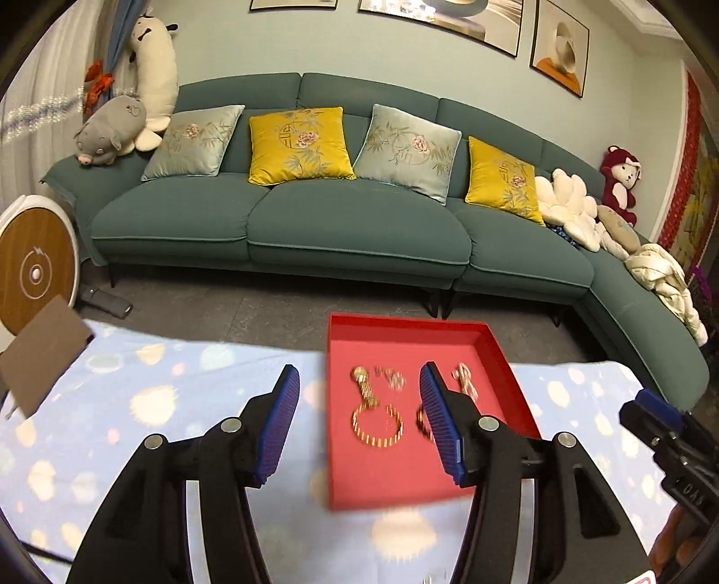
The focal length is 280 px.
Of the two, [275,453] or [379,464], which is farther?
[379,464]

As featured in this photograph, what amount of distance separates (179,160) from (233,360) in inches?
41.21

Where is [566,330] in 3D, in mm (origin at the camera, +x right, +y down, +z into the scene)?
(1073, 150, 1162)

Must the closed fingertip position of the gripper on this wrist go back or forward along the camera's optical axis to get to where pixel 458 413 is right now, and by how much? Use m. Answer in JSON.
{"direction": "back", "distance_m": 0.048}

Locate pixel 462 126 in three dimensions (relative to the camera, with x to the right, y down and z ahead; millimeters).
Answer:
(519, -902, 1153)

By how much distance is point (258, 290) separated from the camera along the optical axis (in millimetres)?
1052

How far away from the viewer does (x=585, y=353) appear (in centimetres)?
104.1

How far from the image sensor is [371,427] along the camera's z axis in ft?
0.954

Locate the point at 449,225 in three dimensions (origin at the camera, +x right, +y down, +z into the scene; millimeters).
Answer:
(293, -256, 876)

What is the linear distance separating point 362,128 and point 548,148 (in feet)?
3.760

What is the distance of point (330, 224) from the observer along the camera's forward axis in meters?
0.779

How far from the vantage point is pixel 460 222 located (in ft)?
3.069

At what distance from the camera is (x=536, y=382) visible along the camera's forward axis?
37.3 centimetres

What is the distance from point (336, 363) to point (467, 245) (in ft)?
2.201

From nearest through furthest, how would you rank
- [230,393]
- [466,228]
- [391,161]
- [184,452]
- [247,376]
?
1. [184,452]
2. [230,393]
3. [247,376]
4. [466,228]
5. [391,161]

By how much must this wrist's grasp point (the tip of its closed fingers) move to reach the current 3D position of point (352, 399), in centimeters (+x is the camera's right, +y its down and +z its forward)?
(-1.0, 8.0, 18.7)

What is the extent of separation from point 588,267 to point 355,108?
1.299 metres

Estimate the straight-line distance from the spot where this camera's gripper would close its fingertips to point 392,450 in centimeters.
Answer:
19.3

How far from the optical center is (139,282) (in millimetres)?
954

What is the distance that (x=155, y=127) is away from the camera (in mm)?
880

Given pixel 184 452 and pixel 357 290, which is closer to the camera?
pixel 184 452

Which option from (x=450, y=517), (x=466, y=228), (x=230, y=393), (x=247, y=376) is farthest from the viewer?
(x=466, y=228)

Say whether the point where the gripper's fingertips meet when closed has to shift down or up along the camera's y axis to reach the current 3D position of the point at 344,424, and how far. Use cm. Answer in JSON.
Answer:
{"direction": "down", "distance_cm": 10.1}

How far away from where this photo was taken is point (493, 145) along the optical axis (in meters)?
1.187

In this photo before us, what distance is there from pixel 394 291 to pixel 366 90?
0.998 metres

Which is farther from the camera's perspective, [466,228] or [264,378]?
[466,228]

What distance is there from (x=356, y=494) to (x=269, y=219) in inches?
28.88
